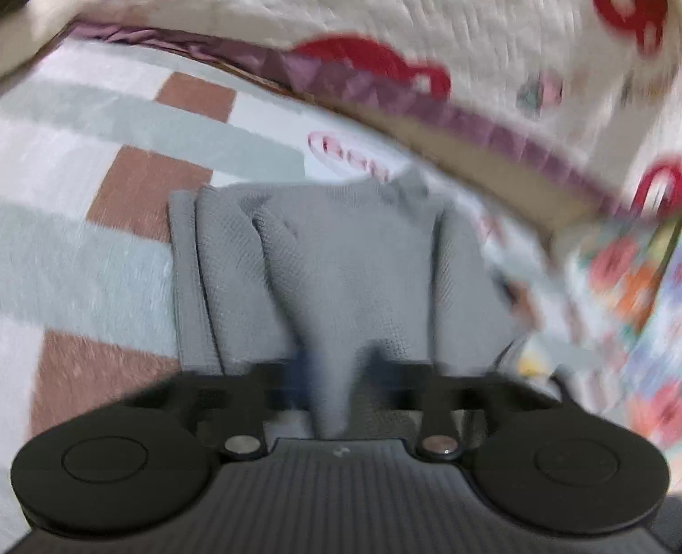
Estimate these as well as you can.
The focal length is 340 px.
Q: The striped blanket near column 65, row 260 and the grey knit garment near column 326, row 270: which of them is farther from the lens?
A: The grey knit garment
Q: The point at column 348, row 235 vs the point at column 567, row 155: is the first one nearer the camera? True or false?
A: True
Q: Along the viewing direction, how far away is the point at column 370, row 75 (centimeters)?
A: About 32.7 cm
